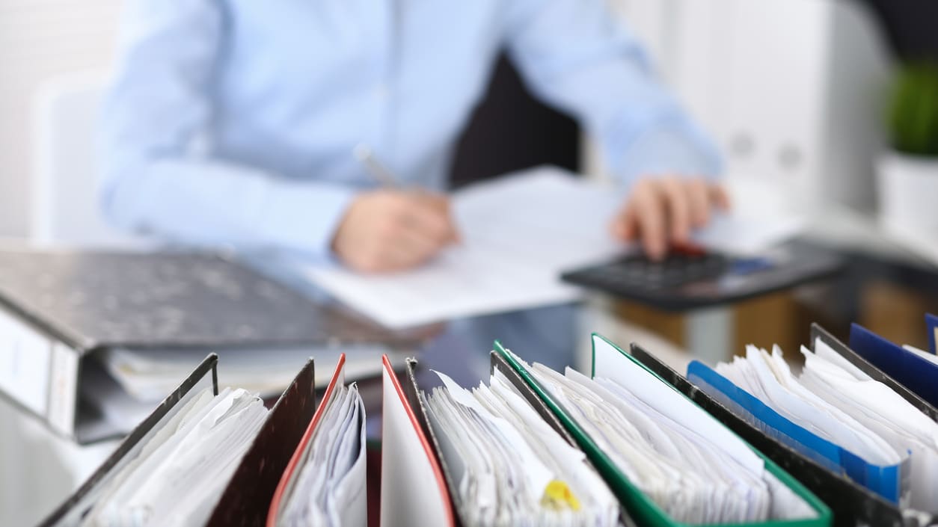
**Question:** camera to the blue file folder at pixel [800, 435] distance pls
(in meters)
**Answer:** 0.719m

**Question:** I want to know how far the ring binder on desk at pixel [268, 456] is from the camera. (in meters)
**Answer:** 0.718m

**Question:** What distance is the spot at [504, 448] from the camera at (meters)?
**Answer:** 0.724m

**Question:** I want to know how far the spot at [551, 447] is from the camera. (in meters)
**Answer:** 0.719m

**Question:** The spot at [563, 450] from the file folder at pixel [788, 457], distance (meters)?
**Answer:** 0.117m

**Question:** Estimate depth: the file folder at pixel [788, 457]. (in meters)
**Answer:** 0.699m

**Question:** Is the spot at [563, 450] nearer than 0.4m to the camera or not? Answer yes or no.
**Answer:** no

